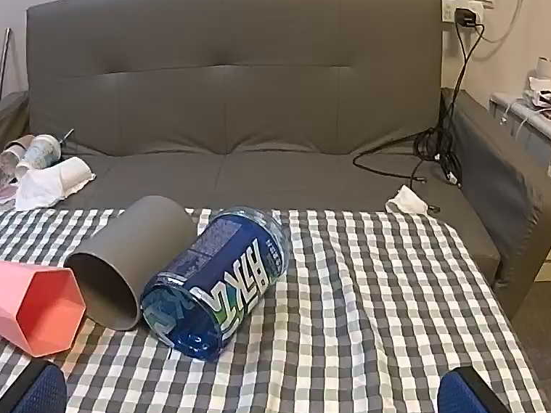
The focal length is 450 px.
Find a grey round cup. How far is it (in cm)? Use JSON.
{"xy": [131, 258], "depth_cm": 30.2}
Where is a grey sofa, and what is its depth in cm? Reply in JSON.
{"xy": [240, 98], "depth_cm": 110.5}
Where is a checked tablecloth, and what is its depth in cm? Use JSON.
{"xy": [327, 403], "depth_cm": 26.7}
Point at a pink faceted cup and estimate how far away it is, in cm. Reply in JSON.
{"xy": [22, 305], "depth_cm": 26.5}
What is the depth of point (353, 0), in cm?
100.3
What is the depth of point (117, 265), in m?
0.29
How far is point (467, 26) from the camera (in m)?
1.01
